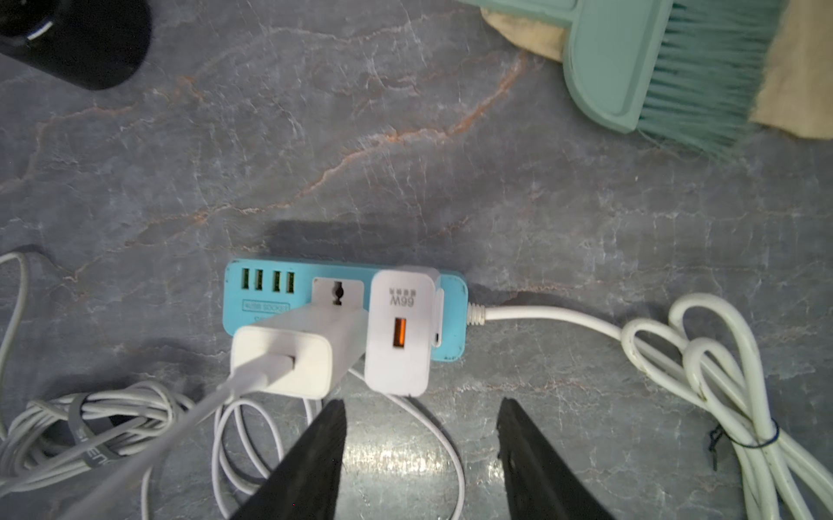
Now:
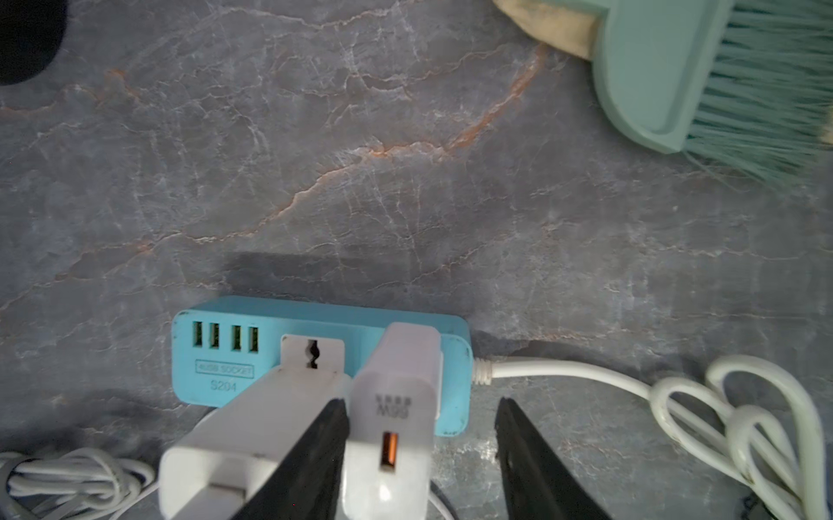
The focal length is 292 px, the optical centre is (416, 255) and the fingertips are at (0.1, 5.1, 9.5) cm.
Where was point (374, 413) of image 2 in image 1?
[388, 303]
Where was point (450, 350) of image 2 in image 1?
[448, 287]
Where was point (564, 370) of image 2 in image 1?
[547, 313]
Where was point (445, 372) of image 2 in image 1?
[445, 305]
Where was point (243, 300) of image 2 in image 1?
[279, 258]
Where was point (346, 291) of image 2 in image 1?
[364, 252]
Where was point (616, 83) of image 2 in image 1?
[580, 75]
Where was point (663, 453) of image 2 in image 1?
[636, 390]
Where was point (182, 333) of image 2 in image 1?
[233, 278]
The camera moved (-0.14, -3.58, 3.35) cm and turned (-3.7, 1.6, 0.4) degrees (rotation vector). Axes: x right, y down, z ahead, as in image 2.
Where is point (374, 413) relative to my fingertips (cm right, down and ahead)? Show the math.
In image 1: (388, 303)
Lens distortion: small
Corrected for the turn = (388, 303) rotated by (3.7, -1.6, -0.4) degrees = (380, 284)
Disparity in y = 284 - 413 = -129 px
Pixels from centre = 284 - 255 = 29 px
Depth = (focal length × move down - pixels from centre × move ahead) / disparity = (292 × (-3.58) - 29 × 3.35) / (-129) = (-1045.36 - 97.15) / (-129) = -1142.51 / (-129) = 8.9 cm
Right of the camera ≈ -1.3 cm
Down from the camera ≈ 4.5 cm
Offset = (right, down, depth) - fingertips = (-1.3, 4.5, 8.9) - (0.1, 5.1, 9.5) = (-1.4, -0.6, -0.6) cm
Is that point where the fingertips would close? yes
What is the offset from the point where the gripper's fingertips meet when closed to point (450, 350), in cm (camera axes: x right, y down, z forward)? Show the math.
In image 1: (448, 287)
Lens distortion: small
Corrected for the turn = (448, 287) rotated by (3.7, -1.6, -0.4) degrees = (440, 268)
Disparity in y = 268 - 350 = -82 px
Pixels from centre = 268 - 255 = 13 px
Depth = (focal length × move down - pixels from centre × move ahead) / disparity = (292 × (-3.58) - 13 × 3.35) / (-82) = (-1045.36 - 43.55) / (-82) = -1088.91 / (-82) = 13.3 cm
Right of the camera ≈ 1.6 cm
Down from the camera ≈ 4.0 cm
Offset = (right, down, depth) - fingertips = (1.6, 4.0, 13.3) - (0.1, 5.1, 9.5) = (1.5, -1.1, 3.8) cm
Is that point where the fingertips would close? no
